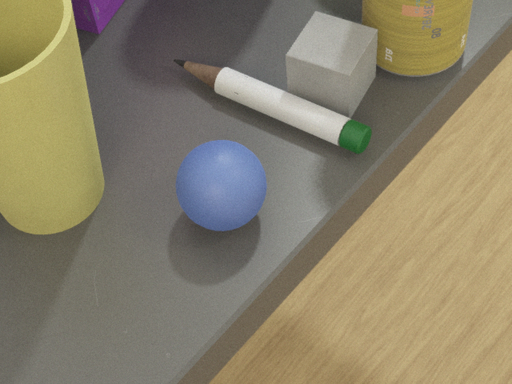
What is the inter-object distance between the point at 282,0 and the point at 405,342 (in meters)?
0.667

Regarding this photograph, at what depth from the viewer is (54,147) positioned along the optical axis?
0.352 m

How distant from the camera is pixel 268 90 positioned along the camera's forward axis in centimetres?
42.4

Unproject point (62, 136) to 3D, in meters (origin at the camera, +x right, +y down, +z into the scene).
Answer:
(-0.077, -0.022, 0.352)

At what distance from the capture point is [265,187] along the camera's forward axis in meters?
0.379

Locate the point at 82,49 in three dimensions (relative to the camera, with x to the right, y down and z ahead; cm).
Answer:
(-9.3, -7.6, 47.1)

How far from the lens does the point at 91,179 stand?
1.284ft

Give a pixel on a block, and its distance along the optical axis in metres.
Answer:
(332, 63), 0.406 metres

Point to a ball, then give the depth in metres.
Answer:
[221,185], 0.365 metres

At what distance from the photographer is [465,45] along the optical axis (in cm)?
44.1

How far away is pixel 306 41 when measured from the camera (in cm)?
41.5

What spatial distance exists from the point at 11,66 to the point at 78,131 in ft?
0.171

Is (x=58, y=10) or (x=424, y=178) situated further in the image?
(x=424, y=178)

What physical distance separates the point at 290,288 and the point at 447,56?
0.138 m

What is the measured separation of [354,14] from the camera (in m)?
0.471

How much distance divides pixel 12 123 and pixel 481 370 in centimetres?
82.3

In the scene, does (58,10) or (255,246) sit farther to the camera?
(255,246)

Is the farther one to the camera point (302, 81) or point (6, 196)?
point (302, 81)

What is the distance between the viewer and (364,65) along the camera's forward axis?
417mm
